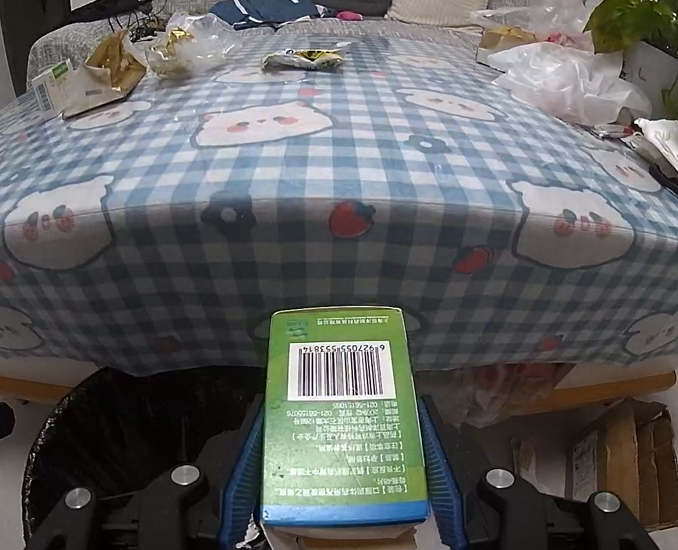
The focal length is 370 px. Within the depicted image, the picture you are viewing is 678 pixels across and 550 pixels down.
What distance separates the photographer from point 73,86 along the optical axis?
28.5cm

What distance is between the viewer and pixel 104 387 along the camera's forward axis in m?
0.32

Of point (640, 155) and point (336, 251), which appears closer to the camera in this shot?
point (336, 251)

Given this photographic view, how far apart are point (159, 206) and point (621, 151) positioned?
45.1cm

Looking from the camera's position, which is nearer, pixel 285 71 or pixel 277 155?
pixel 277 155

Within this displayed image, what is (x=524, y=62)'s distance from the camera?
1.293 feet

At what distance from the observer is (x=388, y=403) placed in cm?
10.6

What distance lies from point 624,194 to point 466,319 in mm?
176

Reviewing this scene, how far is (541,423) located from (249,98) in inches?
26.01

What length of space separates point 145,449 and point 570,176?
53.4 cm

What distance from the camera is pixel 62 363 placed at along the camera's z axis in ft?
1.17

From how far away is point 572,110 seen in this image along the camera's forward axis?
0.34 meters

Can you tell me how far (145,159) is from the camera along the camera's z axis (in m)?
0.22

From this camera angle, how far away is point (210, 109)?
28.7 cm

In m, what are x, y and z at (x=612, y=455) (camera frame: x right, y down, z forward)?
(0.390, 0.246, 0.379)

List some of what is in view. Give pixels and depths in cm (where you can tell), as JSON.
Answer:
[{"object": "potted plant", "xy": [666, 34]}, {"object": "small box", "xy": [50, 85]}, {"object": "green box", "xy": [342, 415], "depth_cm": 10.3}, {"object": "checked tablecloth", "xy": [276, 178], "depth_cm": 20.2}, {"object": "cardboard box", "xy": [628, 464], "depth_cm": 34.1}, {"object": "gold bag", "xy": [111, 70]}]

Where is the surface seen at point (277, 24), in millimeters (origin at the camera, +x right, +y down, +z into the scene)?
(-218, -893, 1095)

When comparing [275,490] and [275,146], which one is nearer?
[275,490]
